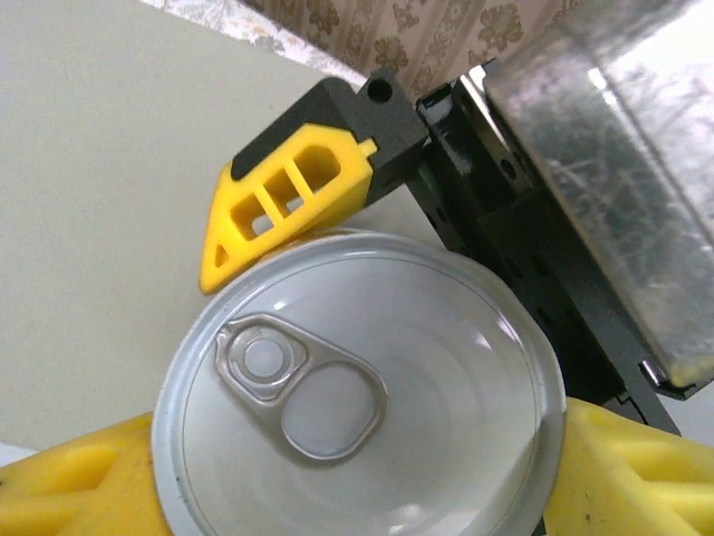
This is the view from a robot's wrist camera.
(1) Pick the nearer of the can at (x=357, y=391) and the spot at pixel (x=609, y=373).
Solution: can at (x=357, y=391)
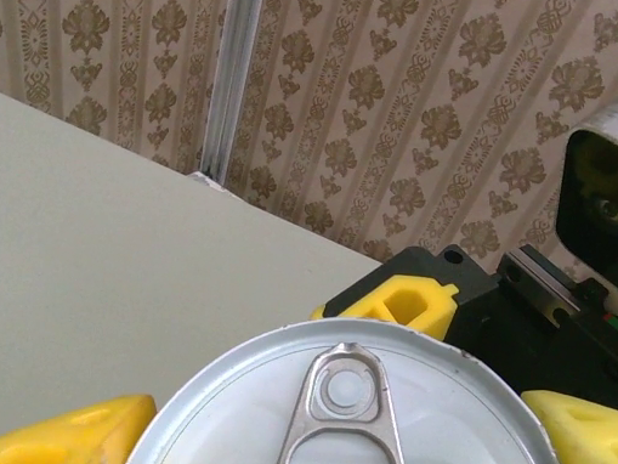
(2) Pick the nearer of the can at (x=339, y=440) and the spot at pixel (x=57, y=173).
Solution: can at (x=339, y=440)
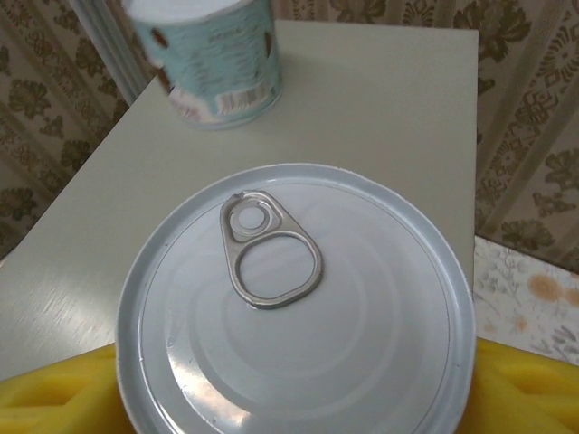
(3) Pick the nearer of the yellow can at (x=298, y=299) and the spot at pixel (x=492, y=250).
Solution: yellow can at (x=298, y=299)
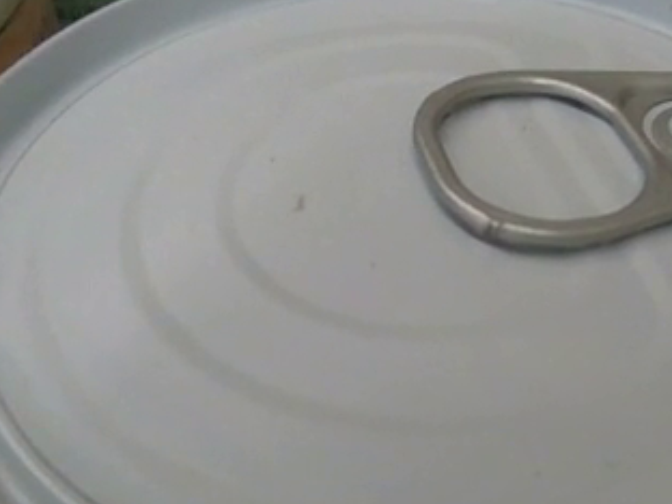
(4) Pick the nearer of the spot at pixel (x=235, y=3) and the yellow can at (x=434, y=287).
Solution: yellow can at (x=434, y=287)
